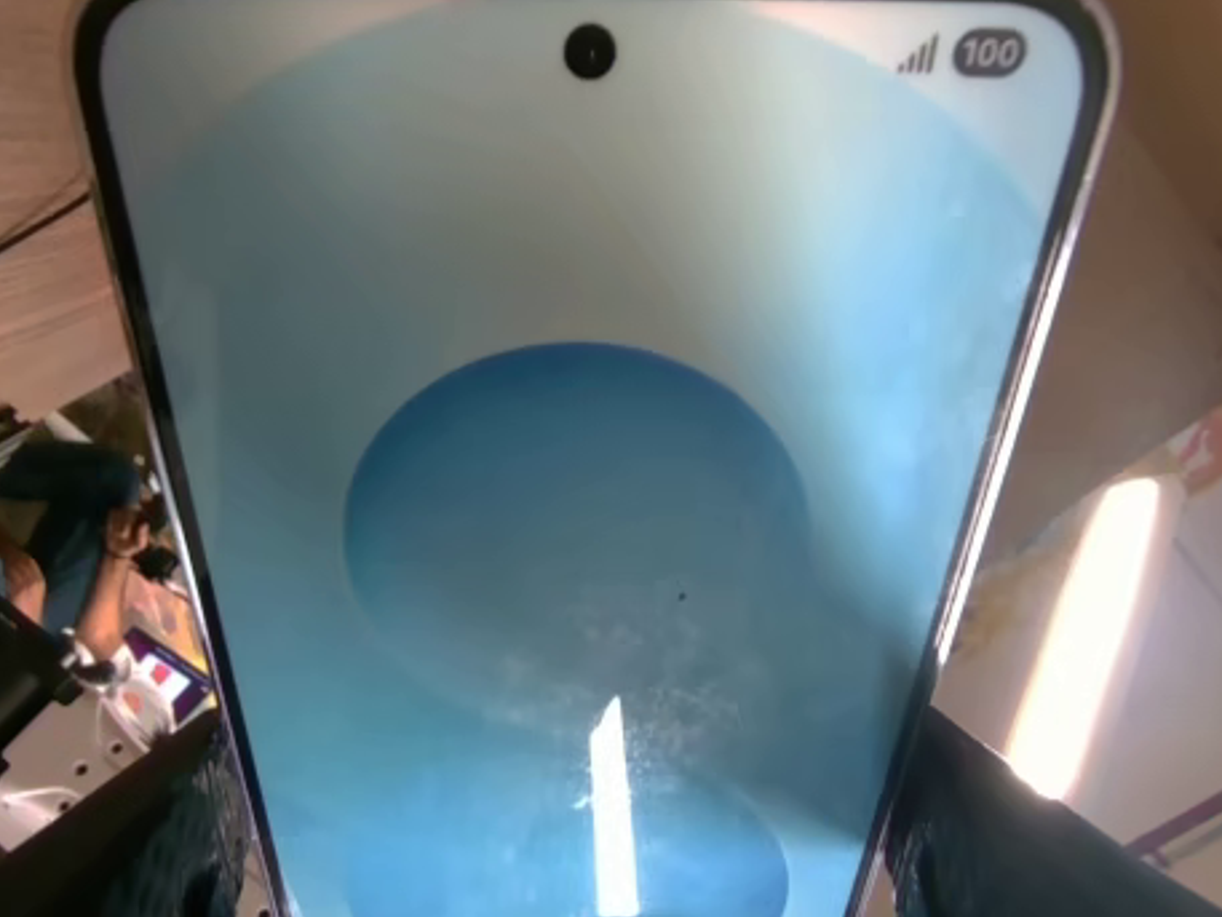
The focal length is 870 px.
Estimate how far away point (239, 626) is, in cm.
8.3
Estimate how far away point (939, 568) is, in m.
0.080
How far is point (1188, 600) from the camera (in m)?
2.103
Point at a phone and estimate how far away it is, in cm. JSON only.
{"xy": [594, 239], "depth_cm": 6.8}
